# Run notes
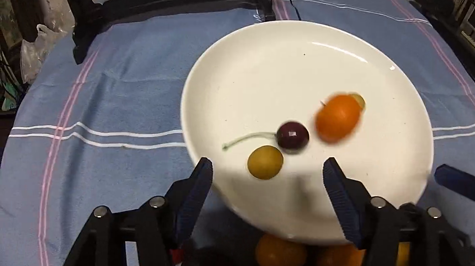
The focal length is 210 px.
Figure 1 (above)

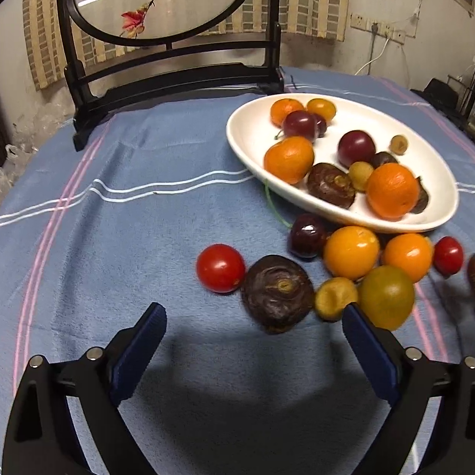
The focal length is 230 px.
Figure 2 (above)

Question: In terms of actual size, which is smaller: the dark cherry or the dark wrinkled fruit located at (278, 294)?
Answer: the dark cherry

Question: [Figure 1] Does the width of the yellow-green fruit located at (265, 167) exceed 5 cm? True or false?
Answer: false

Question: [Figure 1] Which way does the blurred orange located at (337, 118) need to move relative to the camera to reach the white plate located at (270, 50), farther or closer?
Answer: farther

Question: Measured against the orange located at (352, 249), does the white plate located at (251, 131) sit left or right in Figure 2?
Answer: left

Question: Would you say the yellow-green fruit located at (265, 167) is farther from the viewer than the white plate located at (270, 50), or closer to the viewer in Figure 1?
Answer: closer

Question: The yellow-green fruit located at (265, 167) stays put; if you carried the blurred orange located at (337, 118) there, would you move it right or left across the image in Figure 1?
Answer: left

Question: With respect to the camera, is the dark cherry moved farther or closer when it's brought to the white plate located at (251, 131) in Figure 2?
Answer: farther

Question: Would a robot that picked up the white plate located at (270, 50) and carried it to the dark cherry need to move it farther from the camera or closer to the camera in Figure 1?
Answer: closer

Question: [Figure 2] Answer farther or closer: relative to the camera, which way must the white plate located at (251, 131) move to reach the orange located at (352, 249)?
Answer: closer

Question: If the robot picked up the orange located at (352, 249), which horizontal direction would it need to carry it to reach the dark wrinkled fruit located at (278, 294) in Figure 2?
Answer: left

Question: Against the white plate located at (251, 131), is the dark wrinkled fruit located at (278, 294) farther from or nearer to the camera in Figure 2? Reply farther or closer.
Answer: closer

